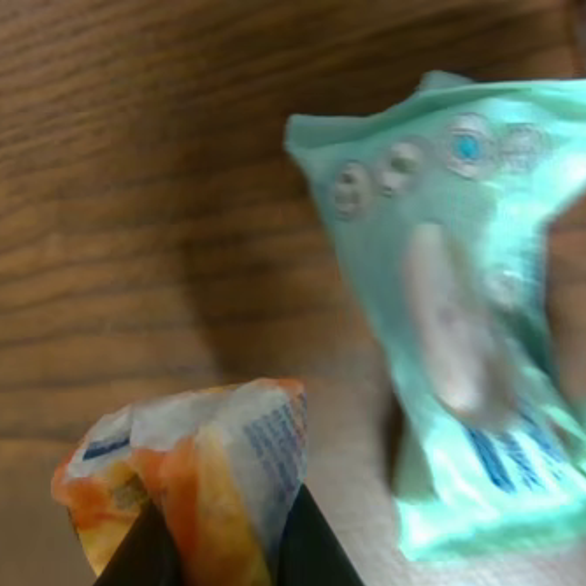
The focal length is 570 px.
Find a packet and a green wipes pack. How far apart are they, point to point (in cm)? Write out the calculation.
Packet: at (197, 450), depth ≈ 7.7 cm
Green wipes pack: at (446, 176), depth ≈ 11.9 cm
Difference in the image plane ≈ 6.9 cm
Depth difference = 11.9 − 7.7 = 4.2 cm
Distance = √(difference in the image plane² + depth difference²) = √(6.9² + 4.2²) = 8.1 cm
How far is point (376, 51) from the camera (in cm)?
15.9
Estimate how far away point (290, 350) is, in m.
0.174
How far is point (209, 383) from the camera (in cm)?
18.0
